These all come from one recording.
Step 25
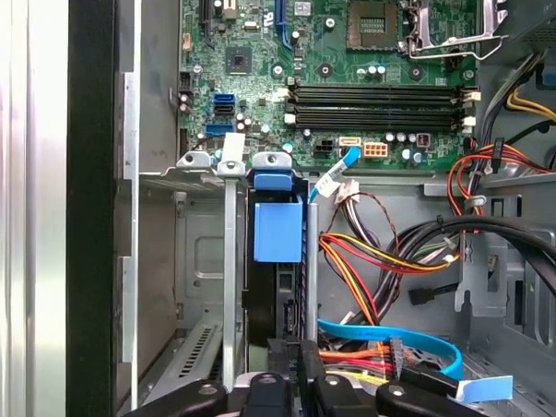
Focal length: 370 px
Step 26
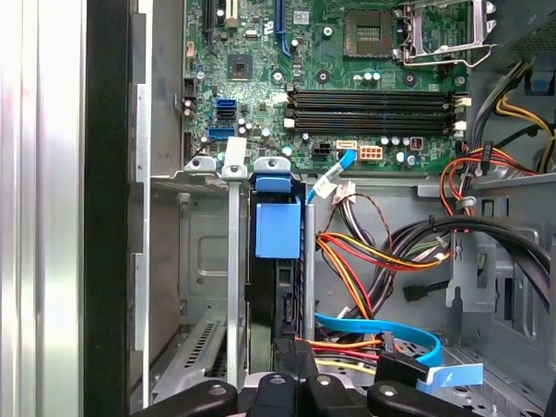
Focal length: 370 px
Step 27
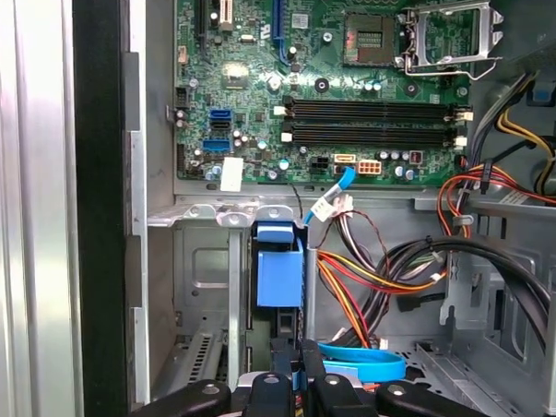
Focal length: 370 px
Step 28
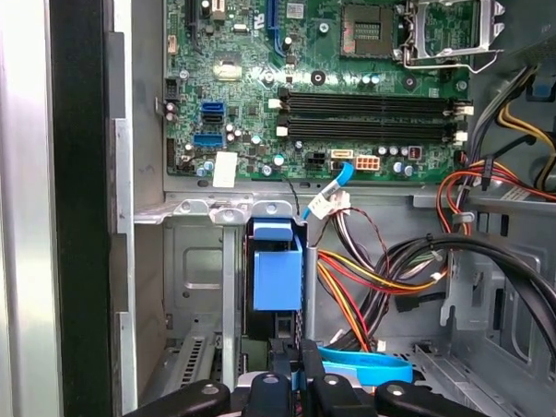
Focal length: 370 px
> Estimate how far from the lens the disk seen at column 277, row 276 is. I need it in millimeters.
157 mm
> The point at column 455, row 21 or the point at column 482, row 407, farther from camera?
the point at column 455, row 21
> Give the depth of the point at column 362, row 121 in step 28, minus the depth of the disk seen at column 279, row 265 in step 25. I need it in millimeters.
127 mm
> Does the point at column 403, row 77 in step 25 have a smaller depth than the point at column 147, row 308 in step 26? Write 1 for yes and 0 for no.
0
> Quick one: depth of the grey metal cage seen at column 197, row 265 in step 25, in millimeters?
312 mm
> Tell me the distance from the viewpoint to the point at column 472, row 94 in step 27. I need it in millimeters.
318 mm
